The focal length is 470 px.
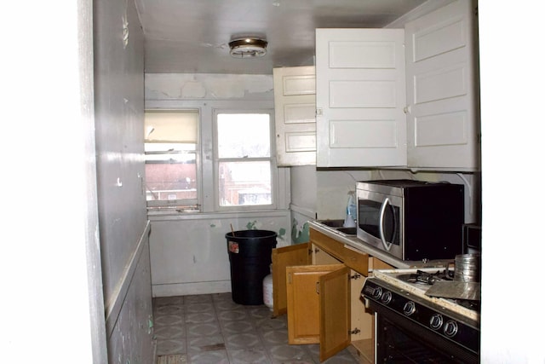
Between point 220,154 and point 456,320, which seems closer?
point 456,320

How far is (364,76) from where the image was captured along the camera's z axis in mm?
3104

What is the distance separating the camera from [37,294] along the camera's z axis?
584 mm

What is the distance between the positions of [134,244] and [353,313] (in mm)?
1688

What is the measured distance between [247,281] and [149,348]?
1.72 meters

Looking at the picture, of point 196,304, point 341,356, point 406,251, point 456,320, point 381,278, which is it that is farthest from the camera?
point 196,304

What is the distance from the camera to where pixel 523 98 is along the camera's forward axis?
2.41 ft

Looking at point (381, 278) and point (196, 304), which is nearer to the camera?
point (381, 278)

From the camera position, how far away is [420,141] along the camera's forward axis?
115 inches

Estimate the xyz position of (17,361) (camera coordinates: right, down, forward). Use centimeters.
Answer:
(-31, 22, 58)

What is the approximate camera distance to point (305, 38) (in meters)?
3.71

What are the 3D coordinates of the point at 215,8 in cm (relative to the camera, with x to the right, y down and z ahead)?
(-35, -106, 288)

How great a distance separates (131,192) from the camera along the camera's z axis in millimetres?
2238

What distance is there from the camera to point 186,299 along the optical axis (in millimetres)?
4859

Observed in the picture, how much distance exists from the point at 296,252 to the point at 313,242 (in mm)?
231

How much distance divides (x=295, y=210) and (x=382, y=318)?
2723 millimetres

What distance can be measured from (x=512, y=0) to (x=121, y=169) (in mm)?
1486

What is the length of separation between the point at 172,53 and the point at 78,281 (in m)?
3.72

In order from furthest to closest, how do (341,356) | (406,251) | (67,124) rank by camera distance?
1. (341,356)
2. (406,251)
3. (67,124)

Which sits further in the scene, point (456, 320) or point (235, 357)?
point (235, 357)

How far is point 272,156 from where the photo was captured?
5.15 meters

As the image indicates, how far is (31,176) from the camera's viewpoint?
0.57 metres

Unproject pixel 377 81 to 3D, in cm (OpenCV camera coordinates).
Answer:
(69, -66, 310)
